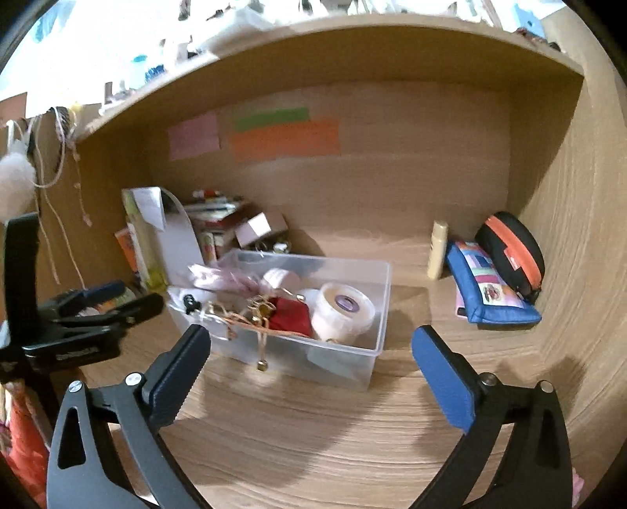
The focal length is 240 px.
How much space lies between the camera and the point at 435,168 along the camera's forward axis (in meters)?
0.349

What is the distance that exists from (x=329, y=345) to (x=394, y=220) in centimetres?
29.0

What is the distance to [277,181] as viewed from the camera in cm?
43.5

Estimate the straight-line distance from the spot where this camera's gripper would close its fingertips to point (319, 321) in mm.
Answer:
117

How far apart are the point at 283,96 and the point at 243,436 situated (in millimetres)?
494

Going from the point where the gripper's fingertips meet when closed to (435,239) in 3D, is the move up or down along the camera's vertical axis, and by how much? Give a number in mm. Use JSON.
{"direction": "up", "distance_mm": 70}

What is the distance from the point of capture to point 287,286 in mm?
333

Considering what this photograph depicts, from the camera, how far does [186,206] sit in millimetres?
428

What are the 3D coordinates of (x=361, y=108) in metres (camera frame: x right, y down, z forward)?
(0.085, -0.250, 0.337)

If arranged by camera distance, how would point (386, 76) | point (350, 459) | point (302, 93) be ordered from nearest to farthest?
point (350, 459) < point (386, 76) < point (302, 93)

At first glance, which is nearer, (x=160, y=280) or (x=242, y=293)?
(x=242, y=293)

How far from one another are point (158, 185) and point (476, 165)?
696mm

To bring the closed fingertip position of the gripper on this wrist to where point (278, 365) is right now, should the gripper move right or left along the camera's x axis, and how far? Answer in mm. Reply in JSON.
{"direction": "left", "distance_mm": 36}

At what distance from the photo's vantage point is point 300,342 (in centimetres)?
20.9

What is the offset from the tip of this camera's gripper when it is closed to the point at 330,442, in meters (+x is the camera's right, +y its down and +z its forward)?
(0.018, 0.132, 0.048)

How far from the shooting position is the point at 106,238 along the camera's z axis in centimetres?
38.0

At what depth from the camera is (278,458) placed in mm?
164

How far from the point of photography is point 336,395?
0.740 ft

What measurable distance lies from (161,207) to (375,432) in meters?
0.396

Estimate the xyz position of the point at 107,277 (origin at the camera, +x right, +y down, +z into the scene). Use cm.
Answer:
(-43.9, 3.8, 38.8)

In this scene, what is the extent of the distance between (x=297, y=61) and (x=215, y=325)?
0.333 meters

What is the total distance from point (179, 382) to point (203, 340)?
26 millimetres

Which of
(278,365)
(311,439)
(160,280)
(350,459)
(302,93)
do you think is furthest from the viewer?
(160,280)

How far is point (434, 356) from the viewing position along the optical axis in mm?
84

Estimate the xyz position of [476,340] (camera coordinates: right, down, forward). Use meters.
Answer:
(0.222, 0.107, 0.253)

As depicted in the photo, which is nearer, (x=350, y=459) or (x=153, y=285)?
(x=350, y=459)
